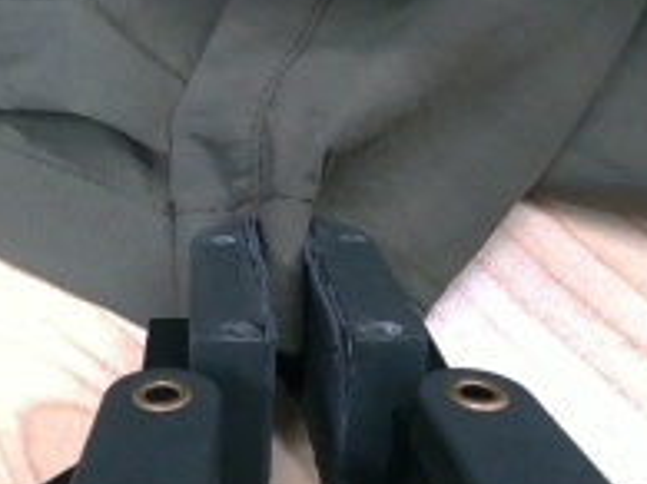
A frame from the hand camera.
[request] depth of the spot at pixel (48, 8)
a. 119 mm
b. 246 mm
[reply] a. 119 mm
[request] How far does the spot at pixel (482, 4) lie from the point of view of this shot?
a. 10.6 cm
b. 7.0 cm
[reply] a. 10.6 cm
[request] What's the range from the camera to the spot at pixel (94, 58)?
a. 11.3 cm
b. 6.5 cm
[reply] a. 11.3 cm
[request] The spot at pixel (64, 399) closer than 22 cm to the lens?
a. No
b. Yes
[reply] b. Yes
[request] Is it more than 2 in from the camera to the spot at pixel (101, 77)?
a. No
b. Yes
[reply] b. Yes
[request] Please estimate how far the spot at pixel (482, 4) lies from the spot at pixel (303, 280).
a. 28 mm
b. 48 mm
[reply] b. 48 mm
